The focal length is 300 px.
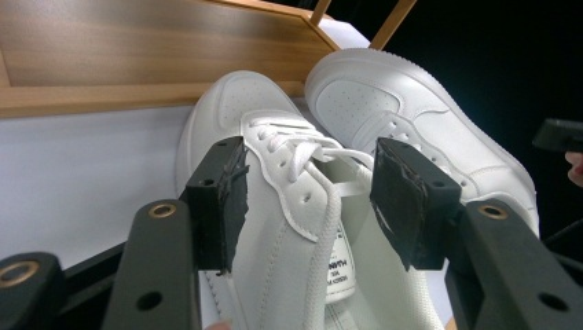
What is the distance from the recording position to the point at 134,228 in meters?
0.068

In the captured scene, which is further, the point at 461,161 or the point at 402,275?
the point at 461,161

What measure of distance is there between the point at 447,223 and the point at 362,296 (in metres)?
0.121

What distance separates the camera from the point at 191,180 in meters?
0.079

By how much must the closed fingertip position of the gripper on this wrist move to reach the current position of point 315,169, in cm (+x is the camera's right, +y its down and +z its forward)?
(0.1, 0.0, 2.8)

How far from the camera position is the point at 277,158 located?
158 mm

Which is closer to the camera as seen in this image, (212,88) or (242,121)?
(242,121)

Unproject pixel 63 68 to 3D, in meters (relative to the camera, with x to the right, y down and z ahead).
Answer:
(-0.182, -0.078, 0.237)

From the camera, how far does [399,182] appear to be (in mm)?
92

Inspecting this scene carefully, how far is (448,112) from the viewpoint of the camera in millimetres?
288

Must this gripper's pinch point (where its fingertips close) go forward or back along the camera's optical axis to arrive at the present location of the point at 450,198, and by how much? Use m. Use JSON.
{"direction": "back", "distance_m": 0.034}

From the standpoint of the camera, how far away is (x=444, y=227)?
8.0 cm

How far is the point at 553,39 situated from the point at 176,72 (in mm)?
1174

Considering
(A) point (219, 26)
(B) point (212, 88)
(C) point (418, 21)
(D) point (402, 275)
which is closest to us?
(D) point (402, 275)

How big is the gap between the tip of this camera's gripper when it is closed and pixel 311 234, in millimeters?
27

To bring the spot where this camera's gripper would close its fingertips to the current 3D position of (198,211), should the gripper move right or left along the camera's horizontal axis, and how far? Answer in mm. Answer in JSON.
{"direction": "left", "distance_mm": 34}

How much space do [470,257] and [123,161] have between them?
0.217 meters

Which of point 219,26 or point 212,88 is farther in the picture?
point 219,26

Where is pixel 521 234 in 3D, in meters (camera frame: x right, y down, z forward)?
(0.050, 0.015, 0.065)

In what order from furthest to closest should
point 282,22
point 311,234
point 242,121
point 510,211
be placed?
point 282,22, point 242,121, point 311,234, point 510,211

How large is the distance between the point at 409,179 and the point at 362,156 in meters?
0.083

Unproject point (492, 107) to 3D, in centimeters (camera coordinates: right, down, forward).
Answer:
(72.0, -20.5, 105.9)

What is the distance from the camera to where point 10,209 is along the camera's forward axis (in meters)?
0.163

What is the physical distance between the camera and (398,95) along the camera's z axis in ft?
0.918

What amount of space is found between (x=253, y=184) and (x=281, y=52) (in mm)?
314

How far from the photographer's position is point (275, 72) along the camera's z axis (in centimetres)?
38.2

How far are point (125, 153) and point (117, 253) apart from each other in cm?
16.6
